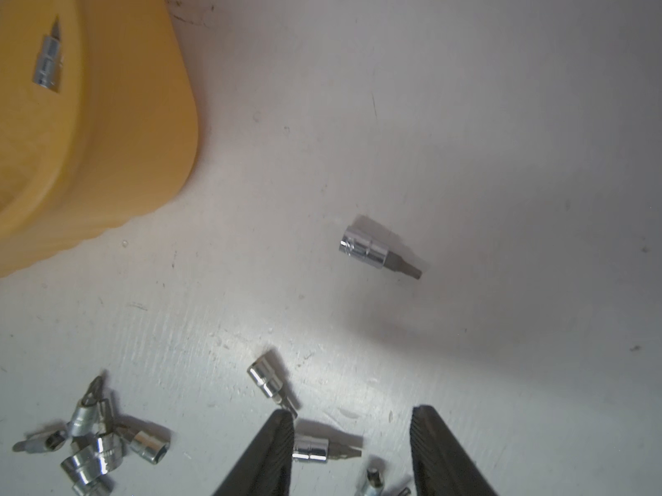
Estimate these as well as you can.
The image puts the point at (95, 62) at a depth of 0.07 m.
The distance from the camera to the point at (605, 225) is 0.12 m.
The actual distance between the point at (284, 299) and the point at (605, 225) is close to 0.14 m.
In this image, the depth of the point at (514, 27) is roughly 0.12 m.
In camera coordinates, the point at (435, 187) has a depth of 0.13 m.
